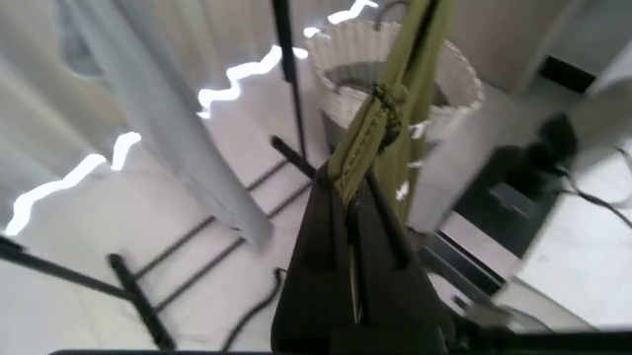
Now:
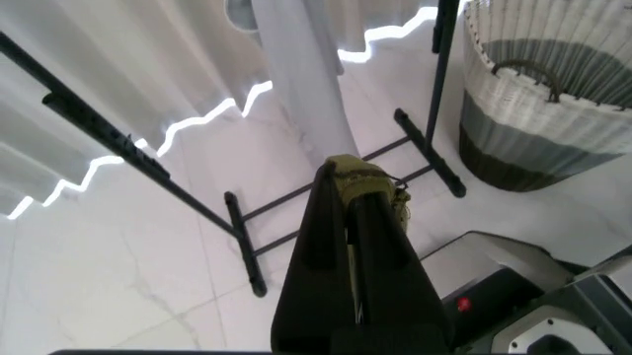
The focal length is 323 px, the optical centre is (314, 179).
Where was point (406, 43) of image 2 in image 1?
[269, 77]
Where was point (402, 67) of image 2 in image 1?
[269, 98]
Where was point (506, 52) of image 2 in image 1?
[347, 75]
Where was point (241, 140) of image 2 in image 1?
[117, 195]
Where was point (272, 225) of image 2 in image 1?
[170, 275]
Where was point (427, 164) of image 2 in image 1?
[307, 179]
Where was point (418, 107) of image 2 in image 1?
[290, 132]
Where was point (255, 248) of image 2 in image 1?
[154, 304]
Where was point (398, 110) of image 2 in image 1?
[273, 137]
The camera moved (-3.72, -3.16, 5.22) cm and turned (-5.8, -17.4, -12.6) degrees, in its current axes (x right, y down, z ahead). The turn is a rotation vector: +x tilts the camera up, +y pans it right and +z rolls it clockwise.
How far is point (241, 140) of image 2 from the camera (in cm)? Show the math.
Match in image 1: (117, 195)
Lens distortion: small
Without the rotation = (117, 195) rotated by (5.8, 17.4, 12.6) degrees = (237, 134)
Disparity in y = 134 - 140 = -6 px, too small to triangulate
Depth by eye ≈ 133.5 cm
